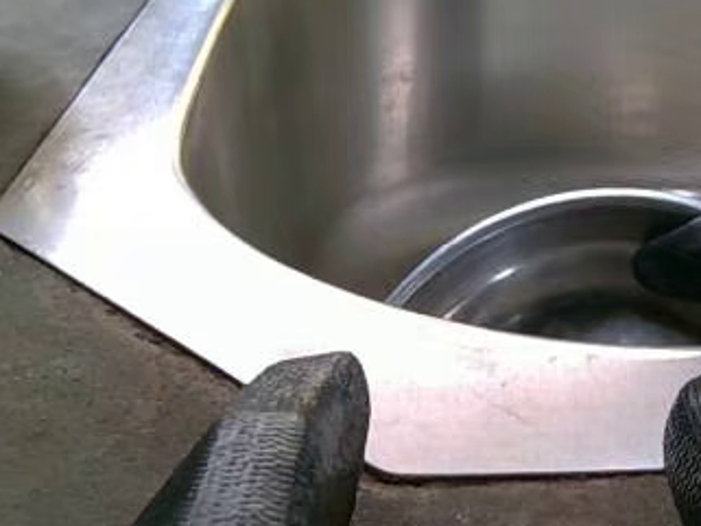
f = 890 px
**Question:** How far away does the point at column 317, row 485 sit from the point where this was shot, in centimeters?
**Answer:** 8.3 centimeters

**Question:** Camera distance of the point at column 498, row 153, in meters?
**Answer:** 0.584 meters

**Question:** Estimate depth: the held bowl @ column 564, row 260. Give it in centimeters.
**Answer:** 31.4 centimeters

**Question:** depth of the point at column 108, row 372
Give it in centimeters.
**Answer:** 13.4 centimeters

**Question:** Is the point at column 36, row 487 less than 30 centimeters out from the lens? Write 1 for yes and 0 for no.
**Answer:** 1

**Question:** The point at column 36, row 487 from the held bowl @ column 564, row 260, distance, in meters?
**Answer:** 0.233 meters

